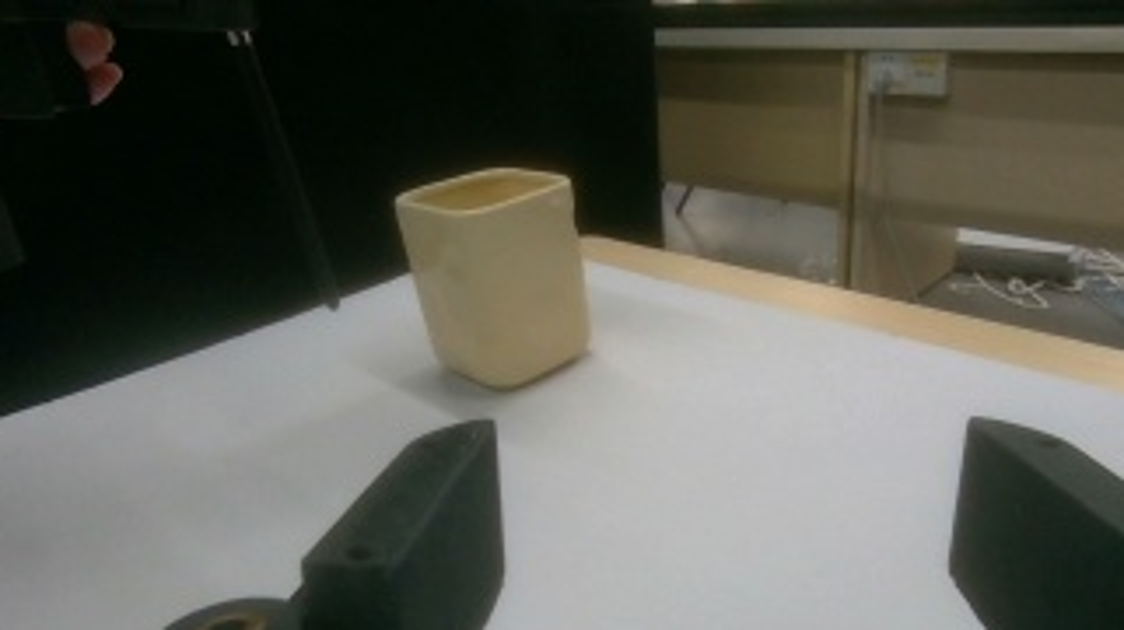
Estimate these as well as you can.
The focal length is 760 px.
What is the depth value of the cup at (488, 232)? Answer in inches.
About 15.6 inches.
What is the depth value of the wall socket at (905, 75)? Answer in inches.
About 58.4 inches.
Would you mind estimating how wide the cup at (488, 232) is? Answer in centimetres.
About 9.3 centimetres.
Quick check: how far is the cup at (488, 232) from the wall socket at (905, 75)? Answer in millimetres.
About 1357 millimetres.
